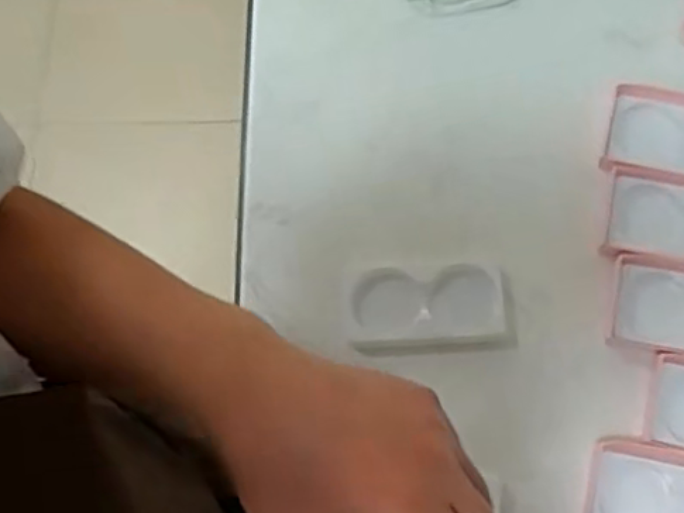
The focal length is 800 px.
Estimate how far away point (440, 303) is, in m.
0.671
